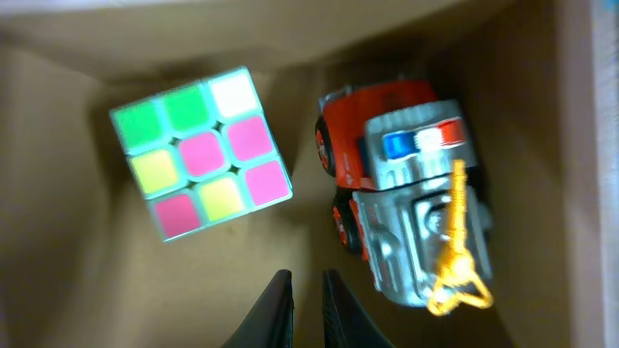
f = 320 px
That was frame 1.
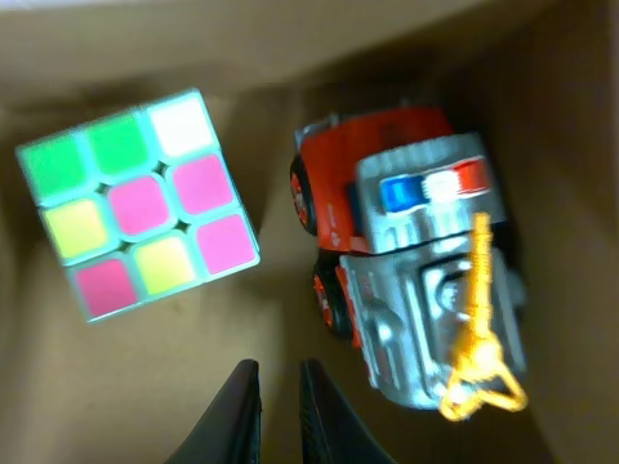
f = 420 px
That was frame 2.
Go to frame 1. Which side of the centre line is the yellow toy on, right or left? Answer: right
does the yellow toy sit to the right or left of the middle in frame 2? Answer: right
